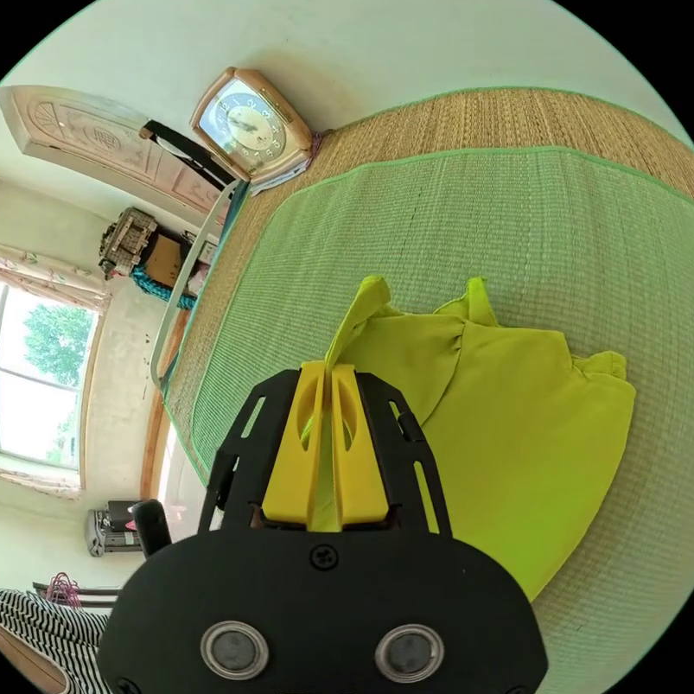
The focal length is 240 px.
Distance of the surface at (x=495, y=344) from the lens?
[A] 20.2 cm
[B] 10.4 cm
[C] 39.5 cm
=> [A]
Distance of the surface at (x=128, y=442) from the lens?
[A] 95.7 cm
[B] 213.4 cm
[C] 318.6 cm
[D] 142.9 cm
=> [B]
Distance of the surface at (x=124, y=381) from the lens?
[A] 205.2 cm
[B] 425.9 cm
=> [A]
